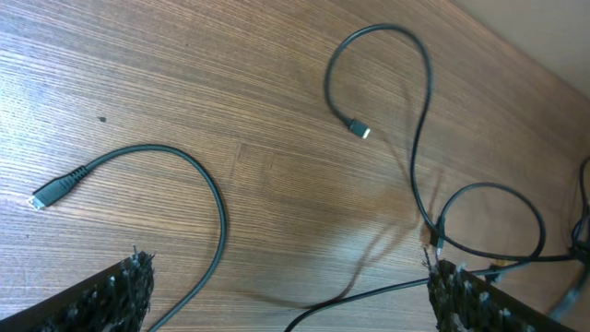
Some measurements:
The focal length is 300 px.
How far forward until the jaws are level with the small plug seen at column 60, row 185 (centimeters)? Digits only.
13.6
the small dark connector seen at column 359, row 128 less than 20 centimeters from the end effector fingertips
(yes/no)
no
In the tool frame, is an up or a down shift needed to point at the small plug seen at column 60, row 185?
down
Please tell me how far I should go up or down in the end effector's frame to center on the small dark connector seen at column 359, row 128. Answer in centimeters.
down 4.5
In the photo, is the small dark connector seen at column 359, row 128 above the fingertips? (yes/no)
yes
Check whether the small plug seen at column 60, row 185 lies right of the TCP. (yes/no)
no
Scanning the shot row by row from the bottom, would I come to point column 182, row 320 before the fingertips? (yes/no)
yes
